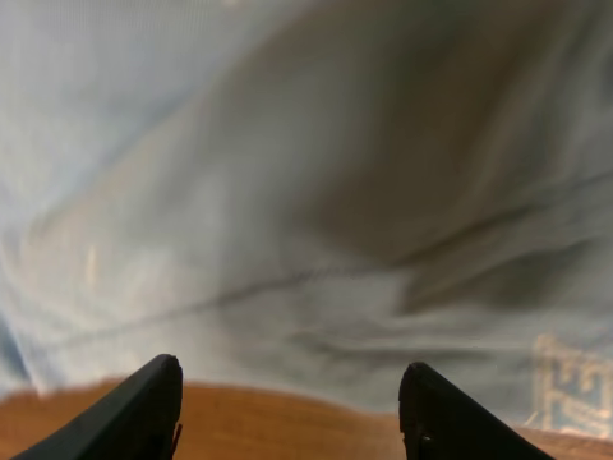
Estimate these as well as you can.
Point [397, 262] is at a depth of 0.112m.
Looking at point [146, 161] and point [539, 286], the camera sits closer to point [539, 286].
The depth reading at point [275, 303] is 0.130m.
